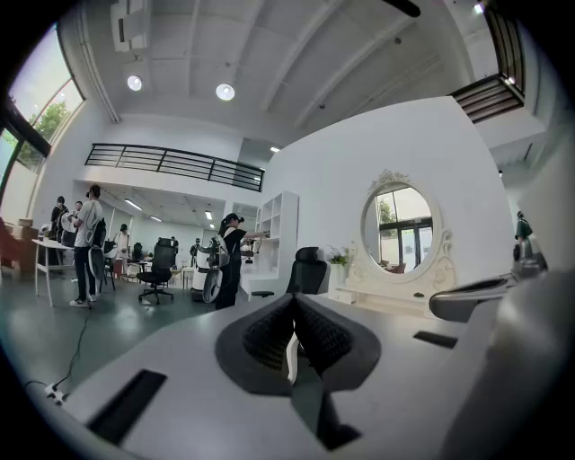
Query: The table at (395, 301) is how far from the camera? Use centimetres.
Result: 59.7
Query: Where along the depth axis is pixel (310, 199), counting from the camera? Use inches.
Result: 61.3
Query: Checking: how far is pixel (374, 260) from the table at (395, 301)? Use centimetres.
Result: 29.3
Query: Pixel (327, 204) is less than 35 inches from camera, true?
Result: No.
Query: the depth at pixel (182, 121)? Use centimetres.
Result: 289.9
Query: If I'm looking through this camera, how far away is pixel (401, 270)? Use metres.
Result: 0.655
